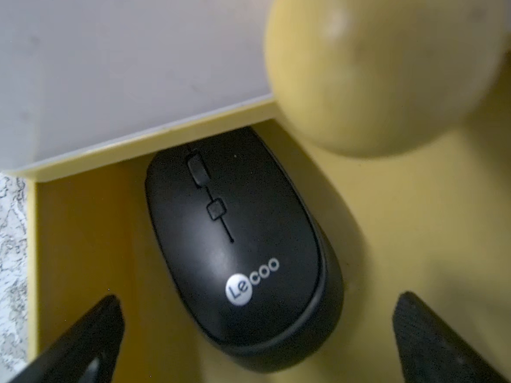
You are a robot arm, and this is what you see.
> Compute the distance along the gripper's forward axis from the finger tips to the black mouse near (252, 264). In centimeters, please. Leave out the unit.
1.3
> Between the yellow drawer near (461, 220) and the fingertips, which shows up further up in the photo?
the yellow drawer near (461, 220)
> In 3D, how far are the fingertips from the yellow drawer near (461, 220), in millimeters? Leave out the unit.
95
